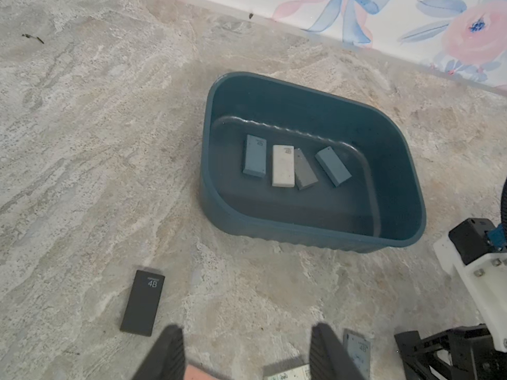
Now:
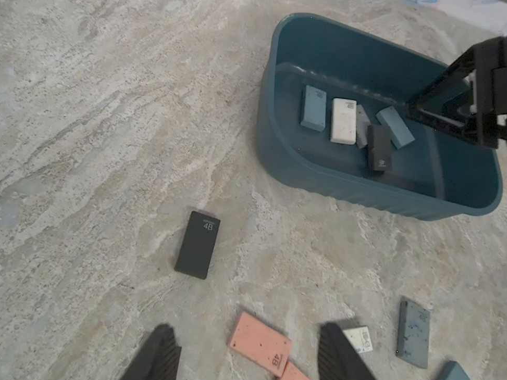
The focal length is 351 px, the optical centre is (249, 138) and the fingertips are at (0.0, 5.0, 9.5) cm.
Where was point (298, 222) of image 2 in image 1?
[243, 267]
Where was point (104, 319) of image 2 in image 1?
out of view
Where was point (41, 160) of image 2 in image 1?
out of view
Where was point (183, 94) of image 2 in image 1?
[128, 155]
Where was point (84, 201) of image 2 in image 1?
[29, 271]
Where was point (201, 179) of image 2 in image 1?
[147, 237]
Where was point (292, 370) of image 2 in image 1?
out of view
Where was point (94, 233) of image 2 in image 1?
[38, 303]
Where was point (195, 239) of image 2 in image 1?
[139, 300]
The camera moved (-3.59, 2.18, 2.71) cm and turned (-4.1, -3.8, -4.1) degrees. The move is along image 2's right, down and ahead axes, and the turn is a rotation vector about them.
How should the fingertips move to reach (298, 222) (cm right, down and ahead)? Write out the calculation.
In image 1: (243, 267)
Lens distortion: small
Without the rotation = (243, 267) rotated by (4.1, 3.8, 4.1) degrees = (258, 239)
Disparity in x = 258 - 298 = -40 px
Pixels from centre = 258 - 249 = 9 px
Depth = (focal length * move right - pixels from centre * move ahead) / disparity = (351 * (-3.59) - 9 * 2.71) / (-40) = (-1260.09 - 24.39) / (-40) = -1284.48 / (-40) = 32.1 cm
Right of the camera ≈ 4.5 cm
Down from the camera ≈ 7.2 cm
Offset = (right, down, depth) - fingertips = (4.5, 7.2, 32.1) - (0.0, 5.0, 9.5) = (4.5, 2.2, 22.6) cm
If I closed now, would that point be between the fingertips? no
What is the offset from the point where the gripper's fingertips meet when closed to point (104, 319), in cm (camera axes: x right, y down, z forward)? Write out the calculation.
In image 1: out of view, so can't triangulate
Depth ≈ 24.1 cm
Right of the camera ≈ -10.0 cm
Down from the camera ≈ 11.6 cm
Offset = (right, down, depth) - fingertips = (-10.0, 11.6, 24.1) - (0.0, 5.0, 9.5) = (-10.0, 6.6, 14.6) cm
If I closed now, would that point be between the fingertips? no
